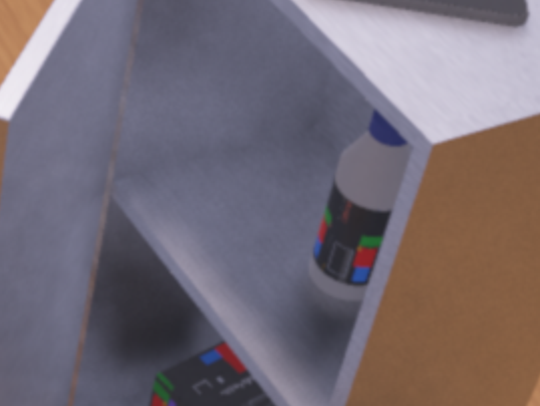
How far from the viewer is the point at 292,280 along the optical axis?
4.074 ft

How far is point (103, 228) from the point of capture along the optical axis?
4.318ft

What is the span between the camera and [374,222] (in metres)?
1.19

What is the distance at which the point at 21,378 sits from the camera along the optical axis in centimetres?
117.6

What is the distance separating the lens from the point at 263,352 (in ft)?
3.87

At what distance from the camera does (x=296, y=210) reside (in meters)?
1.30

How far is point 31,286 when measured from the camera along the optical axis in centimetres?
110.6
